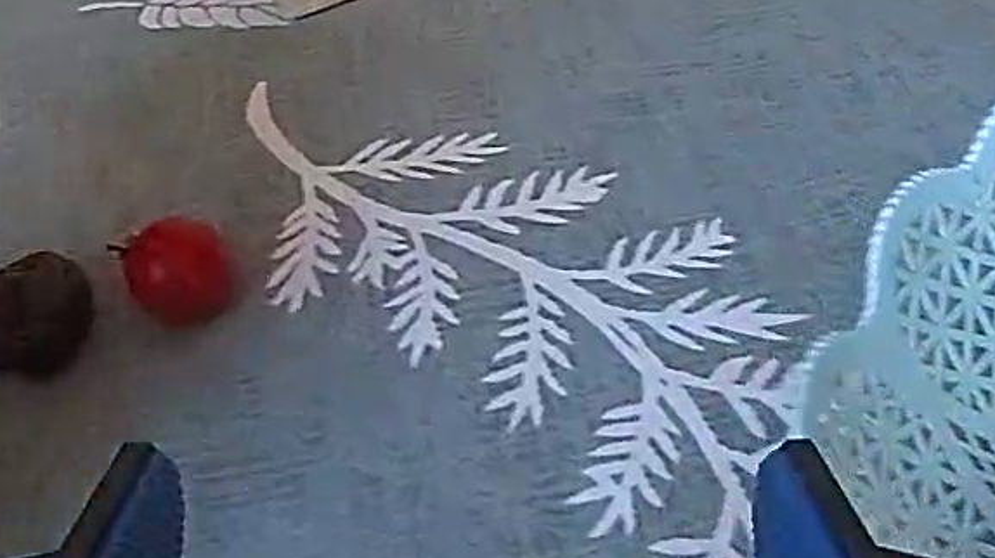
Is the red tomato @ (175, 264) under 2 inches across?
yes
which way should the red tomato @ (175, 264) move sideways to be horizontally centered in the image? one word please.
right
